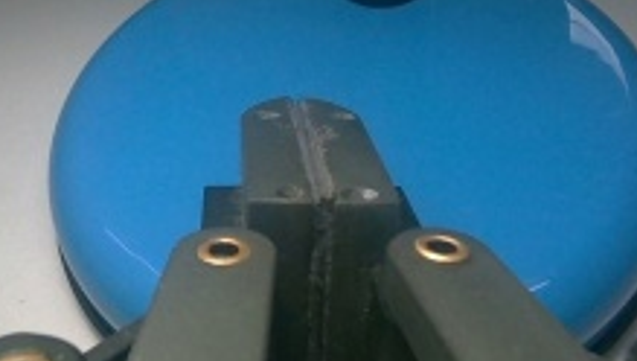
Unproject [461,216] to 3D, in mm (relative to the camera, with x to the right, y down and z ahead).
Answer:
(26, 7, 120)

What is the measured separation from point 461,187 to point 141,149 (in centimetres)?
6.6

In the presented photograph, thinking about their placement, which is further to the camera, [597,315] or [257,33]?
[257,33]

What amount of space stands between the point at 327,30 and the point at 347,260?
8.6cm

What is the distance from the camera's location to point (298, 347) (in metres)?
0.083

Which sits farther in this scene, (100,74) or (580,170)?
(100,74)

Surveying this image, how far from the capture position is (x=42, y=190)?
15.9 cm

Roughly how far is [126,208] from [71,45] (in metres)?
0.099

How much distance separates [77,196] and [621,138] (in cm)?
11.0

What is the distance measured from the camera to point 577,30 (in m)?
0.150

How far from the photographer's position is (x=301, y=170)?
3.46 inches

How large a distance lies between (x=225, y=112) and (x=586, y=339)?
3.25 inches

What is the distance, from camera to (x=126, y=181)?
0.128 m

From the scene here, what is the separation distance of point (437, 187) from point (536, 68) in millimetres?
41

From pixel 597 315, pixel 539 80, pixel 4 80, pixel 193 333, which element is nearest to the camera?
pixel 193 333

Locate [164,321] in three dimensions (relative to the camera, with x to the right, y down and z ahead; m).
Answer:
(-0.015, 0.014, 0.060)

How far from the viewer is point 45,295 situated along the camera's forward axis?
0.139m

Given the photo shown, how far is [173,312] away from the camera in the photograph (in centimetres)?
6.2

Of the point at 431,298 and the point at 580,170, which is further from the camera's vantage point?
the point at 580,170

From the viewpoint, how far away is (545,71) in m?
0.142

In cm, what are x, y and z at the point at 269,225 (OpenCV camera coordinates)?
(-0.6, 0.6, 8.0)

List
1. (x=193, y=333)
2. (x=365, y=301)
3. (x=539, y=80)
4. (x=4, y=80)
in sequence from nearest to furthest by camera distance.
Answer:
1. (x=193, y=333)
2. (x=365, y=301)
3. (x=539, y=80)
4. (x=4, y=80)

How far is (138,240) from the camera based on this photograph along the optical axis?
0.120 metres
